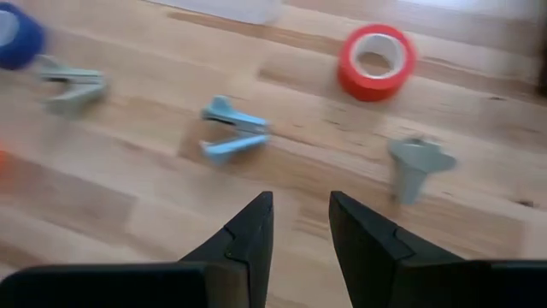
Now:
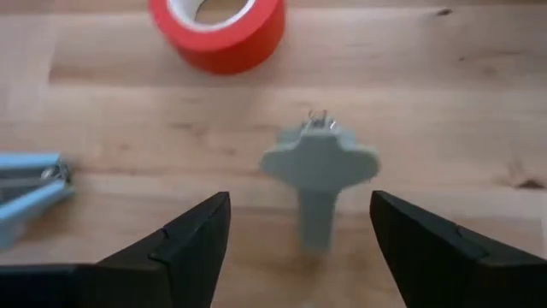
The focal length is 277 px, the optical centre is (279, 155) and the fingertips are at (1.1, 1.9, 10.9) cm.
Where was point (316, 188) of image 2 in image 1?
[419, 168]
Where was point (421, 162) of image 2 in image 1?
[467, 176]
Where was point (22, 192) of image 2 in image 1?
[246, 136]
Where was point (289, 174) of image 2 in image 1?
[409, 158]
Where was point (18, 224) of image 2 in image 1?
[234, 152]
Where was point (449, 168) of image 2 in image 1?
[481, 183]
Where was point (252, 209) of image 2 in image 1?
[364, 177]
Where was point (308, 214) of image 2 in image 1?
[409, 181]
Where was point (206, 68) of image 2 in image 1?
[353, 95]
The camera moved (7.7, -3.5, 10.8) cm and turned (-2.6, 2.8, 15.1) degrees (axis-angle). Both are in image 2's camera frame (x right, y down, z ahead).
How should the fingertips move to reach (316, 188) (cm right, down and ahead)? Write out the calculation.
In image 1: (419, 168)
Lens distortion: small
Corrected for the turn = (419, 168) rotated by (2.6, -2.8, -15.1) degrees = (400, 121)
Disparity in x = 400 - 316 = 84 px
Pixels from centre = 400 - 279 = 121 px
Depth = (focal length * move right - pixels from centre * move ahead) / disparity = (277 * 7.7 - 121 * 10.8) / 84 = (2132.9 - 1306.8) / 84 = 826.1 / 84 = 9.8 cm
Right of the camera = (x - centre x) * depth / focal length = (316 - 279) * 9.8 / 277 = 1.3 cm
Down from the camera = (y - centre y) * depth / focal length = (188 - 155) * 9.8 / 277 = 1.2 cm
From the fingertips = (right, down, depth) - fingertips = (1.3, 1.2, 9.8) - (1.1, 1.9, 10.9) = (0.2, -0.7, -1.1) cm
Between the fingers? maybe
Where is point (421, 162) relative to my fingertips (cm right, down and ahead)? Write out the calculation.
In image 1: (467, 176)
Lens distortion: small
Corrected for the turn = (467, 176) rotated by (2.6, -2.8, -15.1) degrees = (446, 117)
Disparity in y = 117 - 162 = -45 px
Pixels from centre = 117 - 155 = -38 px
Depth = (focal length * move down - pixels from centre * move ahead) / disparity = (277 * (-3.5) - (-38) * 10.8) / (-45) = (-969.5 - (-410.4)) / (-45) = -559.1 / (-45) = 12.4 cm
Right of the camera = (x - centre x) * depth / focal length = (421 - 279) * 12.4 / 277 = 6.4 cm
Down from the camera = (y - centre y) * depth / focal length = (162 - 155) * 12.4 / 277 = 0.3 cm
From the fingertips = (right, down, depth) - fingertips = (6.4, 0.3, 12.4) - (1.1, 1.9, 10.9) = (5.3, -1.6, 1.5) cm
Between the fingers? no
